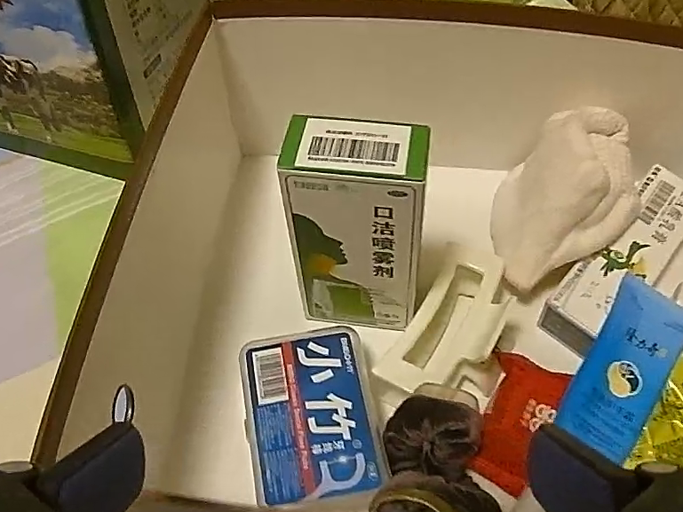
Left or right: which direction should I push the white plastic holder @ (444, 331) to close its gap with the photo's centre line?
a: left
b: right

a

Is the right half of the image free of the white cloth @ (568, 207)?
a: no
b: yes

a

